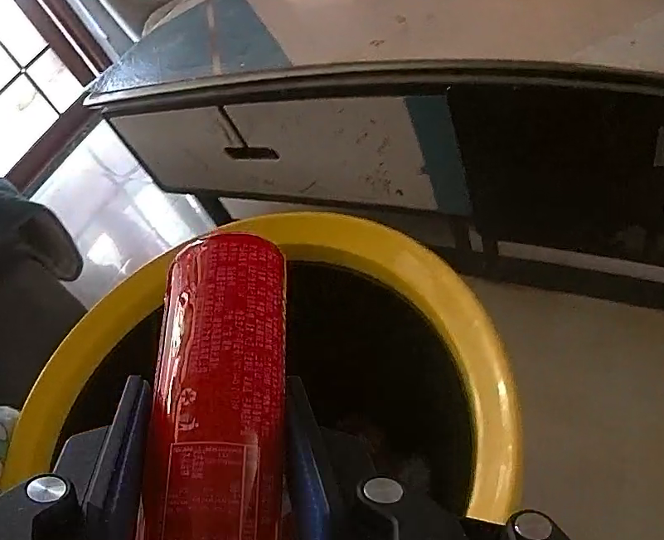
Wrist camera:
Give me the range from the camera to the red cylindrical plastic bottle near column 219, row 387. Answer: 9.8 centimetres
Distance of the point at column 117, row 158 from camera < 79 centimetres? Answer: nope
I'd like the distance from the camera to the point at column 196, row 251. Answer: 11.6 centimetres
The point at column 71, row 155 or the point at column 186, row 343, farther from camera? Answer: the point at column 71, row 155
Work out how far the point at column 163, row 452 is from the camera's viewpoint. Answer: 9.1 centimetres
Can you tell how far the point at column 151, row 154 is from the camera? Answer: 91.2 centimetres
